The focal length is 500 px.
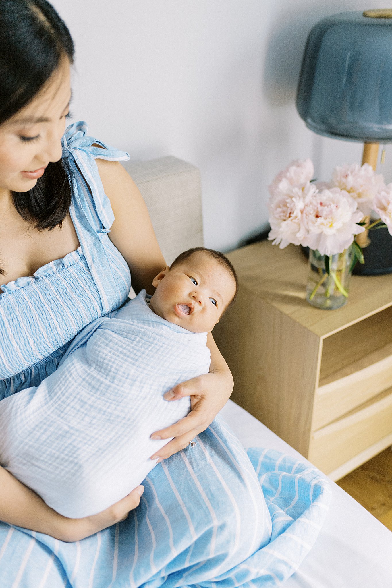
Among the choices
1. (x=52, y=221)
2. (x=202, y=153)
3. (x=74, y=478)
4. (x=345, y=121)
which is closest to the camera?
(x=74, y=478)

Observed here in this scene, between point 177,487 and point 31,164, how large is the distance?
55 centimetres

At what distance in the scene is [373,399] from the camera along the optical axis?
1463 millimetres

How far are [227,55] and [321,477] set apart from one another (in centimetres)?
110

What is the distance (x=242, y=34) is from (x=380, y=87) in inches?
17.3

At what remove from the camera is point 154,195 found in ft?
4.04

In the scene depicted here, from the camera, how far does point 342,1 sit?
5.04ft

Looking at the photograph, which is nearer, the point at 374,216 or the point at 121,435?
the point at 121,435

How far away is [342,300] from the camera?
1.26 metres

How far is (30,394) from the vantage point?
2.66 ft

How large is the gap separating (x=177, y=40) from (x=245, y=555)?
1173 mm

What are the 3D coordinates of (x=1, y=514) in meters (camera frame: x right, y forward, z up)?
(-0.29, 0.76, -0.33)

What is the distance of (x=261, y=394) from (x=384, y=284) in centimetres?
46

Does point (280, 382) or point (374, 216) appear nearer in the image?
point (280, 382)

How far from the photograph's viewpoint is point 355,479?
1555mm

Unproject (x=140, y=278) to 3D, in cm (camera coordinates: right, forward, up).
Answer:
(-12, 106, 3)

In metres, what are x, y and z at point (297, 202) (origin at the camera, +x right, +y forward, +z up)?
(0.22, 1.08, 0.20)

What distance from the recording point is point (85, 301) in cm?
92

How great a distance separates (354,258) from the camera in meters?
1.21

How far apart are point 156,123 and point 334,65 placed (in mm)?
473

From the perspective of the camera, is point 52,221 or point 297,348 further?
point 297,348

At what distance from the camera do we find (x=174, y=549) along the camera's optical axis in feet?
2.39

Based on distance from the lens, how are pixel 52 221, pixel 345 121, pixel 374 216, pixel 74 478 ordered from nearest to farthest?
pixel 74 478
pixel 52 221
pixel 345 121
pixel 374 216
